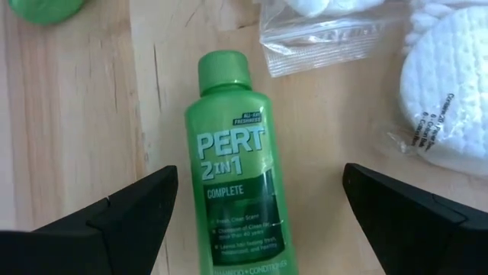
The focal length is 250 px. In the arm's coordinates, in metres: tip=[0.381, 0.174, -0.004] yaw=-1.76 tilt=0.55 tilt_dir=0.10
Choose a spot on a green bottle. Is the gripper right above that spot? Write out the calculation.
Green bottle: pixel (238, 172)
Spot straight below the gripper: (266, 178)
Gap right in the image ~ -0.008 m
Gap up in the image ~ 0.001 m
Image right, in the arm's axes = (cos(yaw), sin(yaw)) = (cos(-1.76), sin(-1.76)) = (-0.188, -0.982)
Image up, in the arm's axes = (-sin(yaw), cos(yaw)) = (0.982, -0.188)
Move = gap right * image right + gap up * image up = -0.008 * (-0.188, -0.982) + 0.001 * (0.982, -0.188) = (0.002, 0.008) m
Target = tip + move = (0.381, 0.174) + (0.002, 0.008) = (0.383, 0.182) m
Distance to move = sqrt(0.002**2 + 0.008**2) = 0.008 m
Lined up (within 0.02 m)? 0.008 < 0.02, so yes
